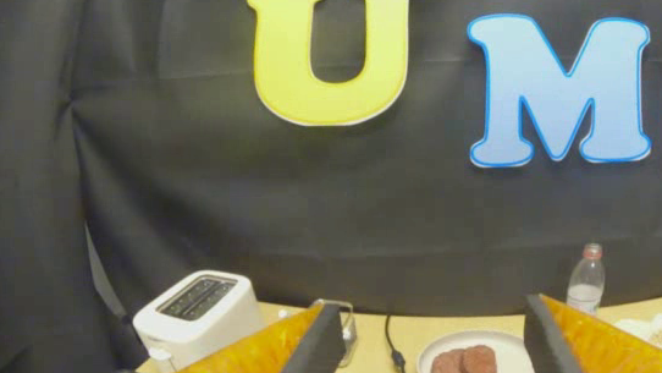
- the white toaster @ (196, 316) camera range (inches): 22.2
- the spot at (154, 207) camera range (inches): 34.5
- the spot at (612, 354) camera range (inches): 3.3
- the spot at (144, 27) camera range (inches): 31.4
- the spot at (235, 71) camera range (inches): 29.1
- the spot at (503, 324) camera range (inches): 27.3
